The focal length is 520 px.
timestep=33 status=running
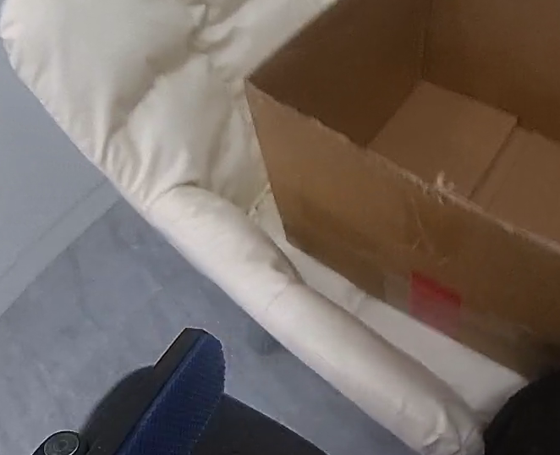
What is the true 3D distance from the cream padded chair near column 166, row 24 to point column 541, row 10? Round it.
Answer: Approximately 0.36 meters
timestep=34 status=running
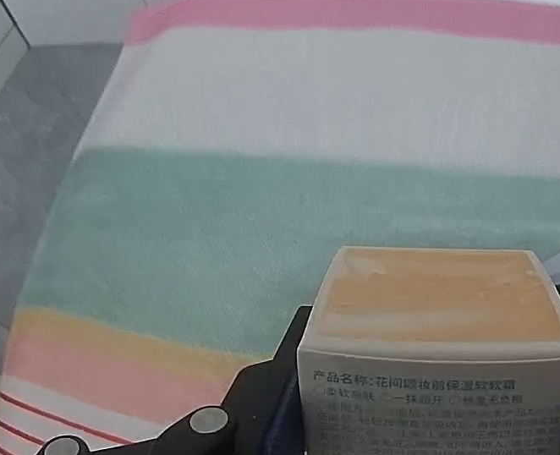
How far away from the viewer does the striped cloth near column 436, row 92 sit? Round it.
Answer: Approximately 0.22 meters
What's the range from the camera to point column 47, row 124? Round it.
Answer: Approximately 0.97 meters
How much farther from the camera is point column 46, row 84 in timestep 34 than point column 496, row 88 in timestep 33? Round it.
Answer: 0.51 meters
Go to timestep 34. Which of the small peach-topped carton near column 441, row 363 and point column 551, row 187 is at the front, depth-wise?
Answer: The small peach-topped carton near column 441, row 363
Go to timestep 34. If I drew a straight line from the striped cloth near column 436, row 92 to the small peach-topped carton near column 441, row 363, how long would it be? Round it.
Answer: Approximately 0.16 meters
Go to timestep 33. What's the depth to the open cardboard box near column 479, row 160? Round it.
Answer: Approximately 0.52 meters
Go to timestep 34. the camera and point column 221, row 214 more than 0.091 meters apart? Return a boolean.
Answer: True
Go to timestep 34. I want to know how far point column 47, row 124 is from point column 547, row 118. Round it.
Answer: Approximately 0.98 meters
